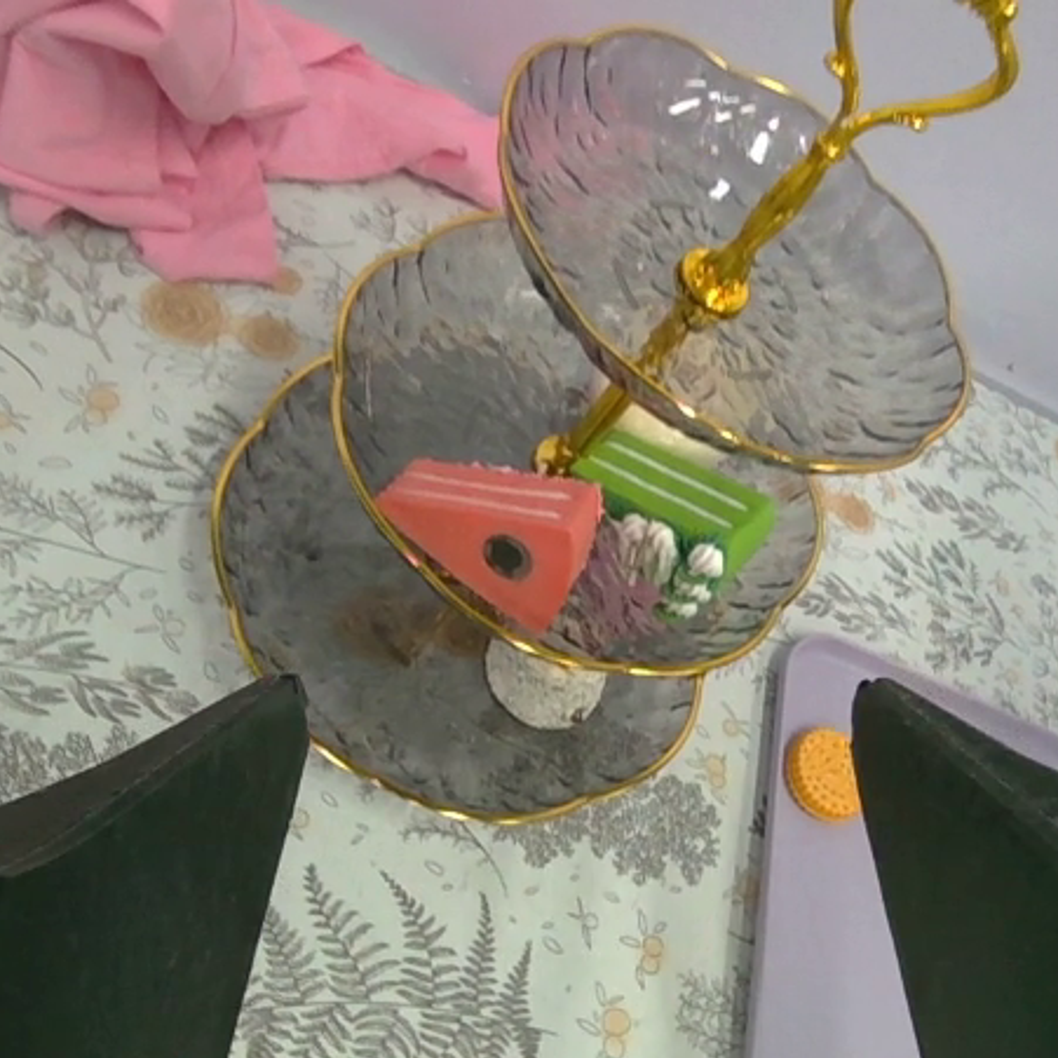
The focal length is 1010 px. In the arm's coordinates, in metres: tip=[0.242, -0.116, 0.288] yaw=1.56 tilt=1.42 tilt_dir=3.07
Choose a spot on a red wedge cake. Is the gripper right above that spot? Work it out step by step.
Red wedge cake: at (505, 521)
Where the gripper would land: (264, 976)
Offset right in the image ≈ 0.032 m
Offset up in the image ≈ 0.119 m
Image right, in the arm's axes = (cos(yaw), sin(yaw)) = (cos(1.56), sin(1.56)) = (0.011, 1.000)
Image up, in the arm's axes = (-sin(yaw), cos(yaw)) = (-1.000, 0.011)
Move = offset right · image right + offset up · image up = 0.032 · (0.011, 1.000) + 0.119 · (-1.000, 0.011) = (-0.119, 0.033) m
Target = tip + move = (0.242, -0.116) + (-0.119, 0.033) = (0.123, -0.083) m
Length of the move = √((-0.119)² + 0.033²) = 0.123 m
Lined up (within 0.02 m)? 0.123 ≥ 0.02, so no
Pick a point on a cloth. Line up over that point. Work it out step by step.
Cloth: at (132, 106)
Where the gripper would land: (264, 976)
Offset right in the image ≈ -0.129 m
Offset up in the image ≈ 0.352 m
Image right, in the arm's axes = (cos(yaw), sin(yaw)) = (cos(1.56), sin(1.56)) = (0.011, 1.000)
Image up, in the arm's axes = (-sin(yaw), cos(yaw)) = (-1.000, 0.011)
Move = offset right · image right + offset up · image up = -0.129 · (0.011, 1.000) + 0.352 · (-1.000, 0.011) = (-0.353, -0.125) m
Target = tip + move = (0.242, -0.116) + (-0.353, -0.125) = (-0.111, -0.241) m
Length of the move = √((-0.353)² + (-0.125)²) = 0.374 m
Already lined up (within 0.02 m)? 0.374 ≥ 0.02, so no
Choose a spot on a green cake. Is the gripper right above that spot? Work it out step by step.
Green cake: at (655, 486)
Where the gripper would land: (264, 976)
Offset right in the image ≈ 0.090 m
Offset up in the image ≈ 0.155 m
Image right, in the arm's axes = (cos(yaw), sin(yaw)) = (cos(1.56), sin(1.56)) = (0.011, 1.000)
Image up, in the arm's axes = (-sin(yaw), cos(yaw)) = (-1.000, 0.011)
Move = offset right · image right + offset up · image up = 0.090 · (0.011, 1.000) + 0.155 · (-1.000, 0.011) = (-0.154, 0.092) m
Target = tip + move = (0.242, -0.116) + (-0.154, 0.092) = (0.088, -0.024) m
Length of the move = √((-0.154)² + 0.092²) = 0.179 m
Lined up (within 0.02 m)? 0.179 ≥ 0.02, so no
